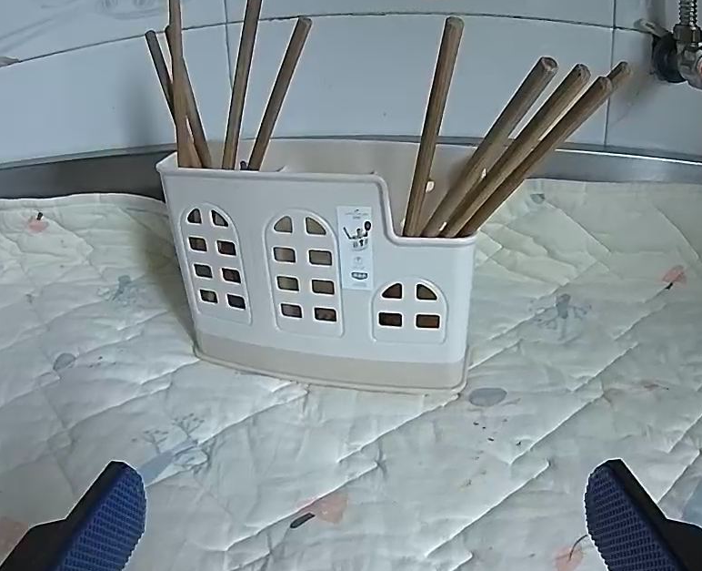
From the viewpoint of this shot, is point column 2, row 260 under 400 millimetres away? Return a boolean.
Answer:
False
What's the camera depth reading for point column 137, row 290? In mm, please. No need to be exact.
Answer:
About 476 millimetres
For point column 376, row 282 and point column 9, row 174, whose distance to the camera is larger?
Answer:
Point column 9, row 174
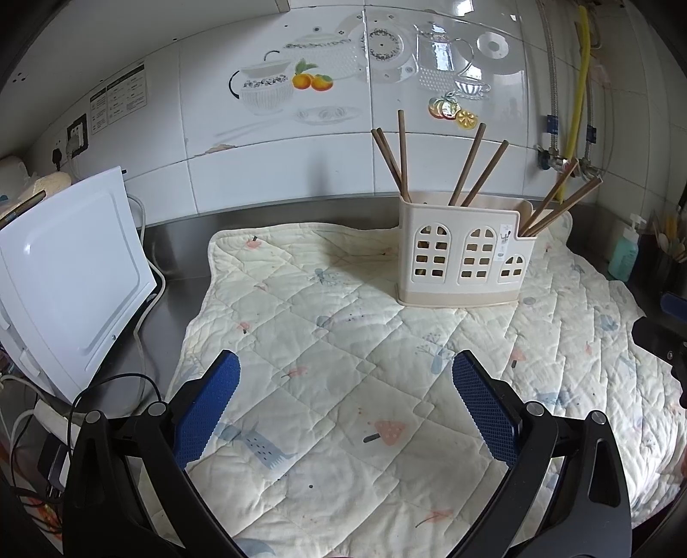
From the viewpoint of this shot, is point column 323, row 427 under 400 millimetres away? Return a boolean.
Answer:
True
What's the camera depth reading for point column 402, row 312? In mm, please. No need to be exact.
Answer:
About 340 millimetres
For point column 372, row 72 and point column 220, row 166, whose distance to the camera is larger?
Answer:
Point column 220, row 166
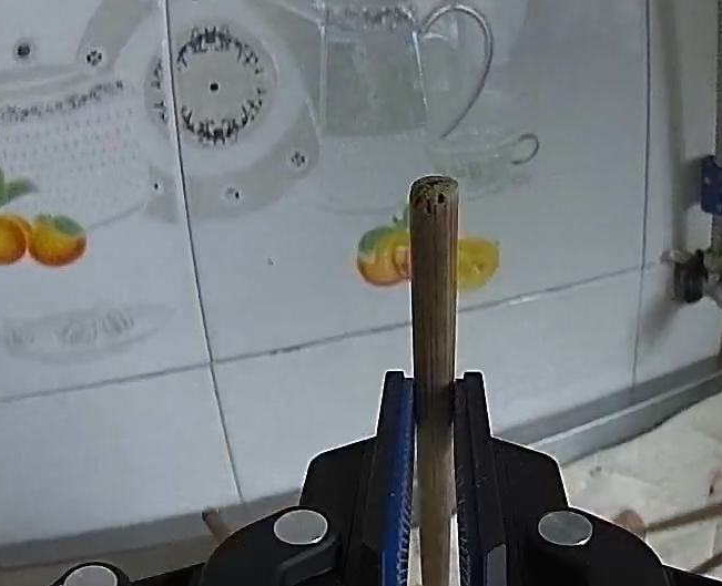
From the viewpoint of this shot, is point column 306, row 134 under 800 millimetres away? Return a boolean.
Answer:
True
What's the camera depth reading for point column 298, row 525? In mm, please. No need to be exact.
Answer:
About 84 millimetres
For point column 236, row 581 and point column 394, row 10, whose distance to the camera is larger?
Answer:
Point column 394, row 10
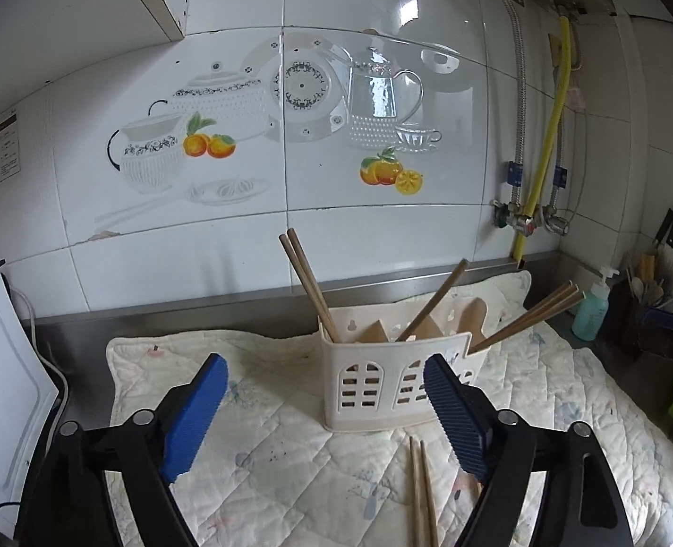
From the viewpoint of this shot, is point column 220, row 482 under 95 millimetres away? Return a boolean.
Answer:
False
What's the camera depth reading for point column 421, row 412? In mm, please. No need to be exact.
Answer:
About 311 millimetres
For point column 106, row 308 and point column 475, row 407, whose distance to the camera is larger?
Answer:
Point column 106, row 308
